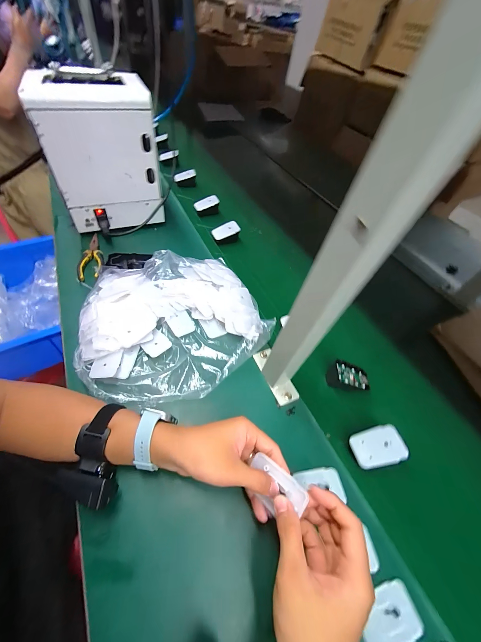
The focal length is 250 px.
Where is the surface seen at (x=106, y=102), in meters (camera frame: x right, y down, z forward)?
(-0.247, -0.397, 0.428)

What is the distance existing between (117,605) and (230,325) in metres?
0.372

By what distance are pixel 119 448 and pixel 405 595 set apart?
37.0cm

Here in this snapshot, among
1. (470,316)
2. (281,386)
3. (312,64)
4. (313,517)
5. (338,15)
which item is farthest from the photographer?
(312,64)

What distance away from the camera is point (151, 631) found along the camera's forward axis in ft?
0.826

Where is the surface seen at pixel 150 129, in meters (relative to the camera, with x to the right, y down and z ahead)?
(-0.184, -0.383, 0.479)

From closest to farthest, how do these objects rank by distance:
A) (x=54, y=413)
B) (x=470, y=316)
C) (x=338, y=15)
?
(x=54, y=413) → (x=470, y=316) → (x=338, y=15)

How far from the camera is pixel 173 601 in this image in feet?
0.884

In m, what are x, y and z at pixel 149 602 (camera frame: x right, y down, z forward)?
(-0.100, 0.303, 0.265)

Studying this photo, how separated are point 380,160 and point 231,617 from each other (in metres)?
0.450

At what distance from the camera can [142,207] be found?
0.594 metres

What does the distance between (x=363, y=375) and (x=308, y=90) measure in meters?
1.967

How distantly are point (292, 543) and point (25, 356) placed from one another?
0.700m

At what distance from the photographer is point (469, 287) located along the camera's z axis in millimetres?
620

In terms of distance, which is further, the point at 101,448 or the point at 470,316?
the point at 470,316

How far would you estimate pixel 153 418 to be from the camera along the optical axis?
0.963 ft

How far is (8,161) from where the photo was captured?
3.139 ft

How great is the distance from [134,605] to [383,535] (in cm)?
30.6

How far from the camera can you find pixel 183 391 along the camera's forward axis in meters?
0.399

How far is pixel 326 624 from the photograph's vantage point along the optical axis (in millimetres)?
206

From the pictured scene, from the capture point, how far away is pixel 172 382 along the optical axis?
0.402 metres

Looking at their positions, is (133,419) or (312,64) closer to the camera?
(133,419)

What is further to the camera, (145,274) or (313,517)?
(145,274)
